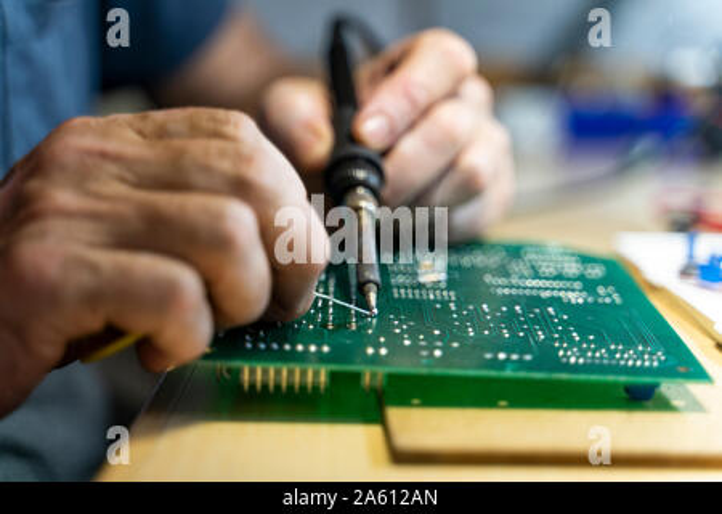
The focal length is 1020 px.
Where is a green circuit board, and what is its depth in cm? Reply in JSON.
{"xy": [474, 325], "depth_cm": 37.5}
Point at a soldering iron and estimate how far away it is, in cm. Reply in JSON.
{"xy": [353, 158], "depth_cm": 43.7}
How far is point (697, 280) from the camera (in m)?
0.44
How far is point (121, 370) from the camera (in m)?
0.62
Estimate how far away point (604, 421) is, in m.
0.35
